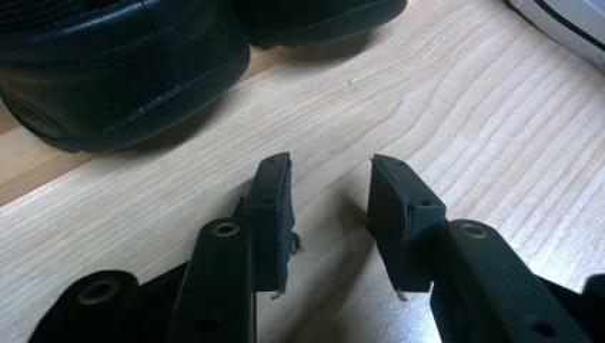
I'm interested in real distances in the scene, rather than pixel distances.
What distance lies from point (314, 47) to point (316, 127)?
4.8cm

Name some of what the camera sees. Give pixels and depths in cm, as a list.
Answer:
- black shoes [121,70]: 8.2 cm

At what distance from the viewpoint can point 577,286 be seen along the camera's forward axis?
102 millimetres

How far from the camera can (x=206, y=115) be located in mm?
127

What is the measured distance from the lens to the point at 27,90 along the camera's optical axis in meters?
0.082

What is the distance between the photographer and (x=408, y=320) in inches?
3.68

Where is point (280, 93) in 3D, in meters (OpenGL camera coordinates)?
(-0.009, 0.034, -0.136)

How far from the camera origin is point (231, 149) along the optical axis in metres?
0.120

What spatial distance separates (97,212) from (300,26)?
0.098m

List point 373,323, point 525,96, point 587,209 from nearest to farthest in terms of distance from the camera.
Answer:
point 373,323
point 587,209
point 525,96

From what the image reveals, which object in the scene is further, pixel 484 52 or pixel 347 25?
pixel 484 52

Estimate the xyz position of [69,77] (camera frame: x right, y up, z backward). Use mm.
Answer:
(-60, 24, -79)

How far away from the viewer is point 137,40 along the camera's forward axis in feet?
0.263

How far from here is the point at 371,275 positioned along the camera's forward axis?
0.100 m

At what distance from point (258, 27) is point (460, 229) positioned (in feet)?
0.335

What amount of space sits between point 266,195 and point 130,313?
3.5cm

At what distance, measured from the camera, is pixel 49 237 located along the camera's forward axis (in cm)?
10.0
